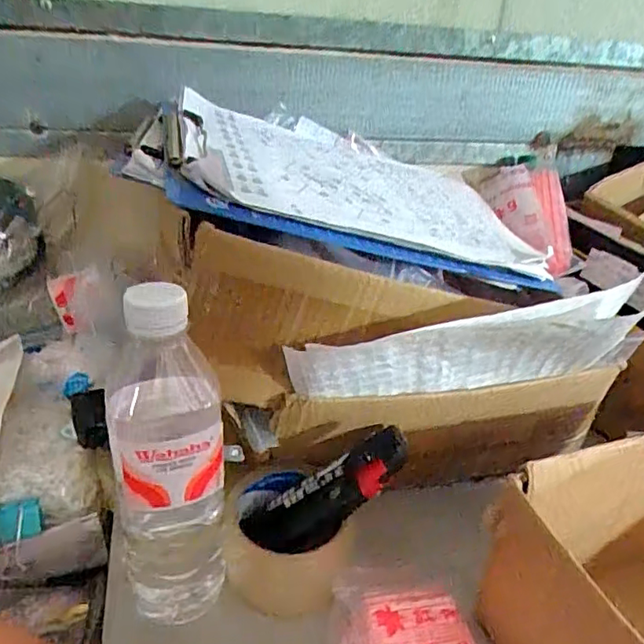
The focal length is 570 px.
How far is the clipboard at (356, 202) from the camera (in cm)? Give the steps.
Edge pixels: (161, 135), (546, 258)
Actual size ≈ 35.1 cm
Size in the image = √((546 − 161)² + (258 − 135)²) = 404 px
Distance from the camera = focal length × actual size / size in the image = 570 × 35.1 / 404 = 49.5 cm
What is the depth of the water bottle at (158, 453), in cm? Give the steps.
Edge pixels: (158, 282), (175, 625)
Actual size ≈ 20.1 cm
Size in the image = √((175 − 158)² + (625 − 282)²) = 343 px
Distance from the camera = focal length × actual size / size in the image = 570 × 20.1 / 343 = 33.4 cm
